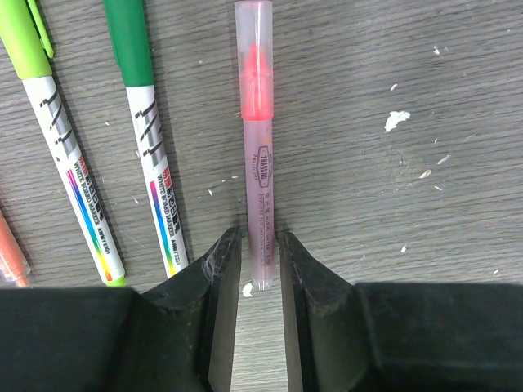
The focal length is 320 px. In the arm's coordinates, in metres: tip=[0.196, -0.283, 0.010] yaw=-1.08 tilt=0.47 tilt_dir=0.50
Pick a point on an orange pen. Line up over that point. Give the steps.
Orange pen: at (15, 269)
Spot straight below the gripper: (257, 233)
Error right in the image ~ -0.117 m
Error up in the image ~ -0.019 m
Image right, in the arm's axes = (cos(yaw), sin(yaw)) = (cos(-1.08), sin(-1.08)) = (0.471, -0.882)
Image up, in the arm's axes = (-sin(yaw), cos(yaw)) = (0.882, 0.471)
Move = error right * image right + error up * image up = -0.117 * (0.471, -0.882) + (-0.019) * (0.882, 0.471) = (-0.072, 0.094) m
Target = tip + move = (0.196, -0.283) + (-0.072, 0.094) = (0.124, -0.189) m
Distance to move = sqrt((-0.072)**2 + 0.094**2) = 0.118 m
Already lined up (within 0.02 m)? 0.118 >= 0.02, so no
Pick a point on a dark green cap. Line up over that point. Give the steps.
Dark green cap: at (124, 14)
Spot straight below the gripper: (257, 233)
Error right in the image ~ -0.045 m
Error up in the image ~ 0.088 m
Image right, in the arm's axes = (cos(yaw), sin(yaw)) = (cos(-1.08), sin(-1.08)) = (0.471, -0.882)
Image up, in the arm's axes = (-sin(yaw), cos(yaw)) = (0.882, 0.471)
Move = error right * image right + error up * image up = -0.045 * (0.471, -0.882) + 0.088 * (0.882, 0.471) = (0.056, 0.081) m
Target = tip + move = (0.196, -0.283) + (0.056, 0.081) = (0.252, -0.202) m
Distance to move = sqrt(0.056**2 + 0.081**2) = 0.098 m
Already lined up (within 0.02 m)? 0.098 >= 0.02, so no
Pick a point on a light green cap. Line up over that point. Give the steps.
Light green cap: at (26, 40)
Spot straight below the gripper: (257, 233)
Error right in the image ~ -0.081 m
Error up in the image ~ 0.080 m
Image right, in the arm's axes = (cos(yaw), sin(yaw)) = (cos(-1.08), sin(-1.08)) = (0.471, -0.882)
Image up, in the arm's axes = (-sin(yaw), cos(yaw)) = (0.882, 0.471)
Move = error right * image right + error up * image up = -0.081 * (0.471, -0.882) + 0.080 * (0.882, 0.471) = (0.032, 0.109) m
Target = tip + move = (0.196, -0.283) + (0.032, 0.109) = (0.228, -0.174) m
Distance to move = sqrt(0.032**2 + 0.109**2) = 0.114 m
Already lined up (within 0.02 m)? 0.114 >= 0.02, so no
